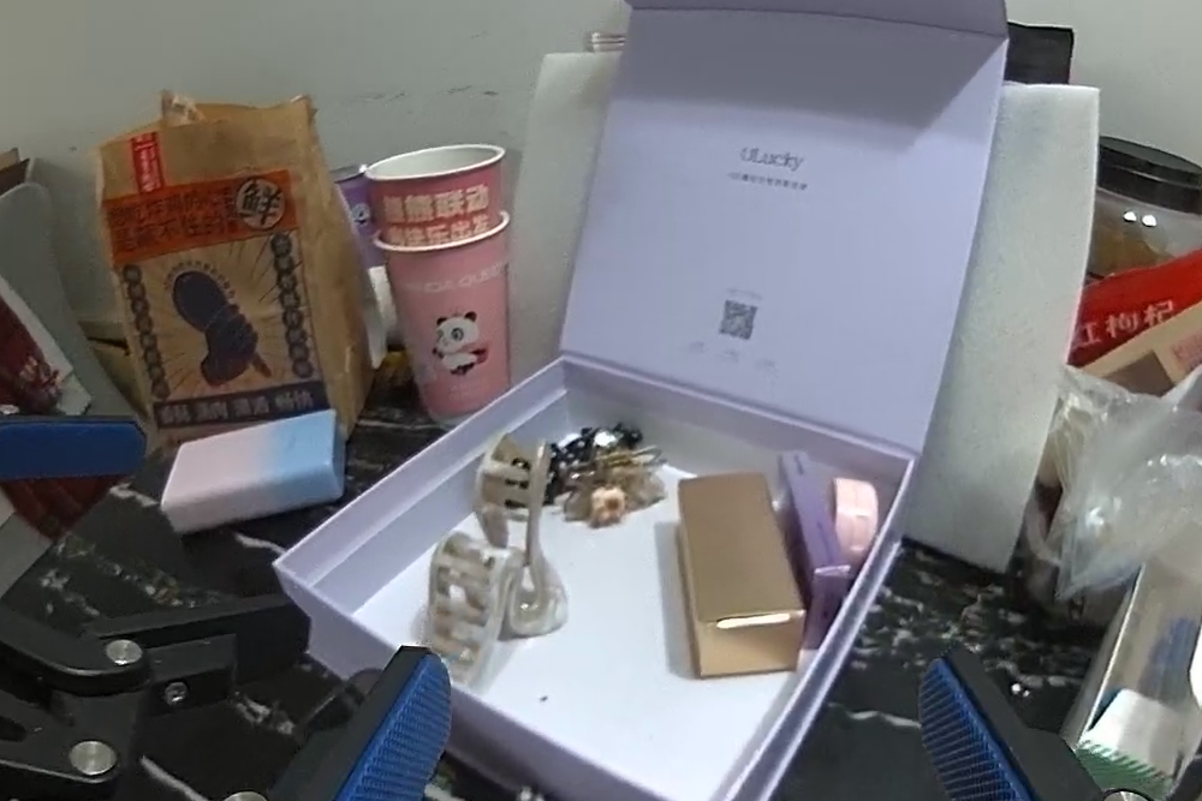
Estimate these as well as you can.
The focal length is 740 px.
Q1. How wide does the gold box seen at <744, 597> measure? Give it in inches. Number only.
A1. 1.9

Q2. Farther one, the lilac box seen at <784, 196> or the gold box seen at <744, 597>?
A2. lilac box

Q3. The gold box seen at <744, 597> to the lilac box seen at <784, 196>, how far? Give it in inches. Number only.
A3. 8.2

